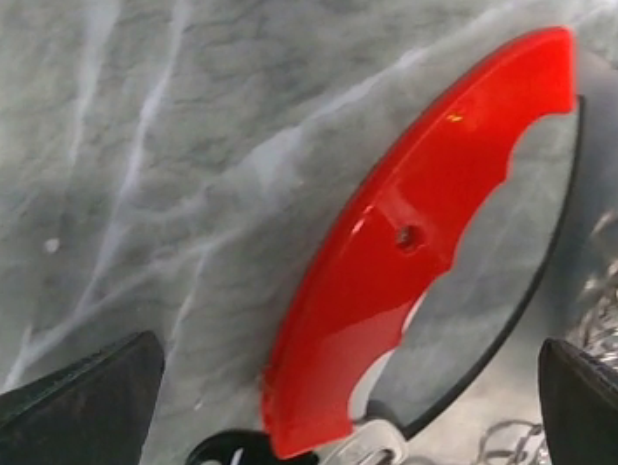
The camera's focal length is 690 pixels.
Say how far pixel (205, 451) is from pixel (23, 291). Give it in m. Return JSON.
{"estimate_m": 0.059}
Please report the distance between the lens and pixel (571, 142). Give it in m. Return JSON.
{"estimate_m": 0.168}
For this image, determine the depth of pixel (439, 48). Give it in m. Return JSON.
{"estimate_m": 0.150}
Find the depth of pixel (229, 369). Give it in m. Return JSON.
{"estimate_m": 0.164}
